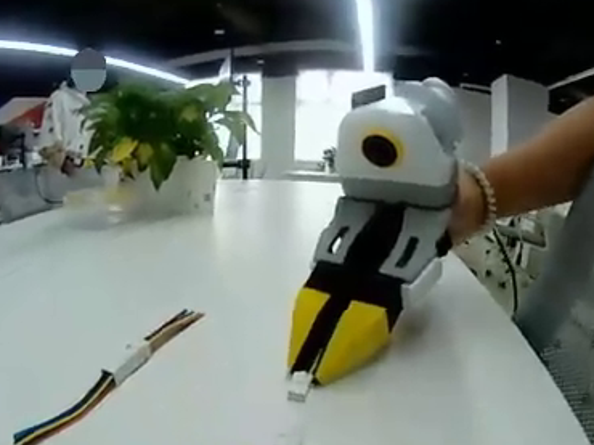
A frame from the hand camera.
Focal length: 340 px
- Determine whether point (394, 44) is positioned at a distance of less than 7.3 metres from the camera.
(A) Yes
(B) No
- (A)
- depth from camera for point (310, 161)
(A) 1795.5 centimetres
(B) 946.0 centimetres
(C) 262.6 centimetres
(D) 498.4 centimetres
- (D)
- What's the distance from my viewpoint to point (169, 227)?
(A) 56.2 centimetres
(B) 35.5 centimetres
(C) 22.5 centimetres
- (A)
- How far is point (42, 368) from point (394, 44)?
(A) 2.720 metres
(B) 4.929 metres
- (B)
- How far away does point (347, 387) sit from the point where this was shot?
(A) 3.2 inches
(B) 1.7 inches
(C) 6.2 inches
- (C)
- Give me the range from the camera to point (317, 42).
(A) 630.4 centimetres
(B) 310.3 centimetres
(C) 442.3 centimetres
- (C)
